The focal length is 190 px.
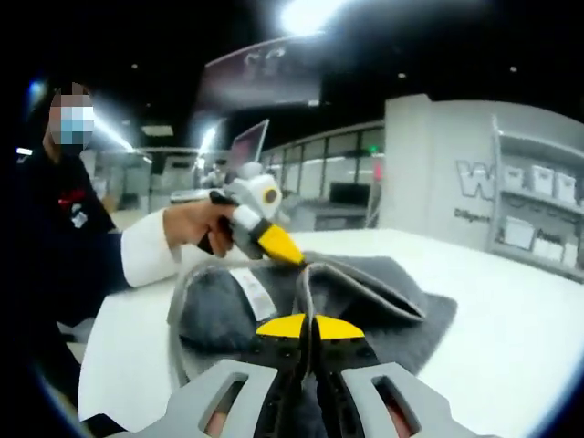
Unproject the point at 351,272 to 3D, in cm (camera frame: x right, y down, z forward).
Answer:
(4.5, 4.2, 17.3)

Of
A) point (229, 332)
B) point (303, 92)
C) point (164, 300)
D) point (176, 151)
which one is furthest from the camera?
point (176, 151)

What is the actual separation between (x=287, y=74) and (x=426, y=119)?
249.0 cm

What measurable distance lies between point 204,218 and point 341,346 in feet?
0.792

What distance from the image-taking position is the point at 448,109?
5.737 ft

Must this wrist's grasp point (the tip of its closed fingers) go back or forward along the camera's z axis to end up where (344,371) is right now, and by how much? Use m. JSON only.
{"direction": "back", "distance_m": 0.072}

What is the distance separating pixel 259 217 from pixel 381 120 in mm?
3769

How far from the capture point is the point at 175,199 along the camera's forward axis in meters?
0.457

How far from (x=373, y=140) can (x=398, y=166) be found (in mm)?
1254

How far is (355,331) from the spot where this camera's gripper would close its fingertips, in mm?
43

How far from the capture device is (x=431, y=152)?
2041 mm

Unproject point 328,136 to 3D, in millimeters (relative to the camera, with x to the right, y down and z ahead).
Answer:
(604, -2178, 4259)

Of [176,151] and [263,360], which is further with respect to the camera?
[176,151]

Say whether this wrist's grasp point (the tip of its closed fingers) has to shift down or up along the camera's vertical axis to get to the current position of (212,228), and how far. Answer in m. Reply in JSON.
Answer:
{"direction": "up", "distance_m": 0.054}

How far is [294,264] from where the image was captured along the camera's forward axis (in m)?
0.185

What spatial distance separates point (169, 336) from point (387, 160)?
2.953m

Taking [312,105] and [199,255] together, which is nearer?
[199,255]

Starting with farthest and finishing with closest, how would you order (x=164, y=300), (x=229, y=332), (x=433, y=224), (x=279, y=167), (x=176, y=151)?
1. (x=279, y=167)
2. (x=176, y=151)
3. (x=433, y=224)
4. (x=164, y=300)
5. (x=229, y=332)

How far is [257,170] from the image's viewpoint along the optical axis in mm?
287

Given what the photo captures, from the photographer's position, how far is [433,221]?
2.155m

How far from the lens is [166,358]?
110 mm

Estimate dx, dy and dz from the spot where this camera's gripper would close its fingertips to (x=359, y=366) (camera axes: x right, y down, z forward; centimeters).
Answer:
(1.0, -0.2, -6.9)

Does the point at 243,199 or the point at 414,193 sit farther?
the point at 414,193

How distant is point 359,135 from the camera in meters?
3.603

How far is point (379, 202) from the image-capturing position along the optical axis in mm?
2580

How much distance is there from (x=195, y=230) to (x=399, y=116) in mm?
3032

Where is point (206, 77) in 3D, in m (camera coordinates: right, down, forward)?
(-0.444, -0.688, 0.602)
